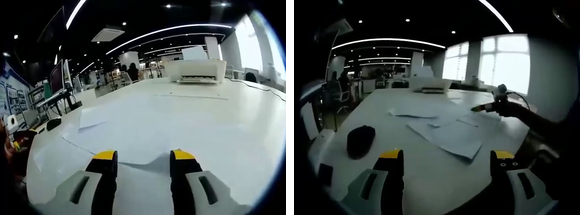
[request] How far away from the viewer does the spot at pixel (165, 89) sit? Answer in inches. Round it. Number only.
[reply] 19
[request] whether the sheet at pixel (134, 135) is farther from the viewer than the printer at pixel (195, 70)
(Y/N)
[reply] N.
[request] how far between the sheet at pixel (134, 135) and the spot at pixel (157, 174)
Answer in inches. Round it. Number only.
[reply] 4
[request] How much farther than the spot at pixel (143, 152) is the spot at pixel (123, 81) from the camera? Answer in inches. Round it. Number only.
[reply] 129
